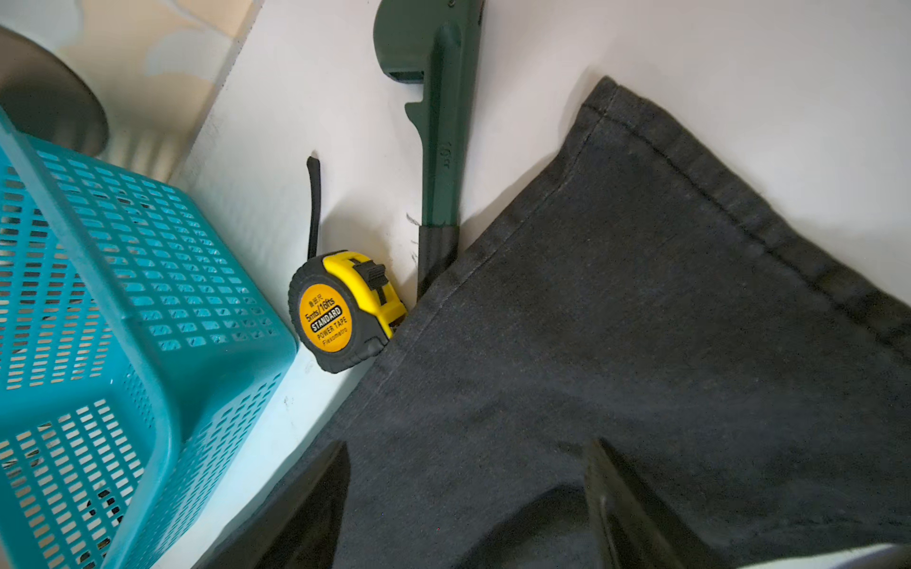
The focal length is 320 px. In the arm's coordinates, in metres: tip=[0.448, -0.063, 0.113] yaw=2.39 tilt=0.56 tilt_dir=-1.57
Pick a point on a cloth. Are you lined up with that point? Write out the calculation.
Cloth: pixel (640, 315)
Going straight down, the gripper lands at: (521, 364)
Gap right in the picture ≈ 0.056 m
Gap up in the picture ≈ 0.029 m
Picture right, in the arm's axes = (cos(yaw), sin(yaw)) = (cos(2.39), sin(2.39)) = (-0.731, 0.683)
Picture up, in the arm's axes = (-sin(yaw), cos(yaw)) = (-0.683, -0.731)
Move = gap right * picture right + gap up * picture up = 0.056 * (-0.731, 0.683) + 0.029 * (-0.683, -0.731) = (-0.061, 0.017) m
Target = tip + move = (0.448, -0.063) + (-0.061, 0.017) = (0.387, -0.046) m
Length of the move = sqrt((-0.061)^2 + 0.017^2) = 0.063 m
Lined up (within 0.02 m)? 0.063 >= 0.02, so no
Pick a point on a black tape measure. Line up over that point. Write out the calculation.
Black tape measure: pixel (346, 309)
Going straight down, the gripper lands at: (521, 364)
Gap right in the picture ≈ -0.096 m
Gap up in the picture ≈ 0.027 m
Picture right, in the arm's axes = (cos(yaw), sin(yaw)) = (cos(2.39), sin(2.39)) = (-0.731, 0.683)
Picture up, in the arm's axes = (-sin(yaw), cos(yaw)) = (-0.683, -0.731)
Move = gap right * picture right + gap up * picture up = -0.096 * (-0.731, 0.683) + 0.027 * (-0.683, -0.731) = (0.052, -0.085) m
Target = tip + move = (0.448, -0.063) + (0.052, -0.085) = (0.500, -0.148) m
Length of the move = sqrt(0.052^2 + (-0.085)^2) = 0.100 m
Lined up already (within 0.02 m)? 0.100 >= 0.02, so no
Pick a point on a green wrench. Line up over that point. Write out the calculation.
Green wrench: pixel (425, 32)
Going straight down, the gripper lands at: (521, 364)
Gap right in the picture ≈ -0.046 m
Gap up in the picture ≈ 0.162 m
Picture right, in the arm's axes = (cos(yaw), sin(yaw)) = (cos(2.39), sin(2.39)) = (-0.731, 0.683)
Picture up, in the arm's axes = (-sin(yaw), cos(yaw)) = (-0.683, -0.731)
Move = gap right * picture right + gap up * picture up = -0.046 * (-0.731, 0.683) + 0.162 * (-0.683, -0.731) = (-0.077, -0.150) m
Target = tip + move = (0.448, -0.063) + (-0.077, -0.150) = (0.371, -0.213) m
Length of the move = sqrt((-0.077)^2 + (-0.150)^2) = 0.169 m
Lined up already (within 0.02 m)? 0.169 >= 0.02, so no
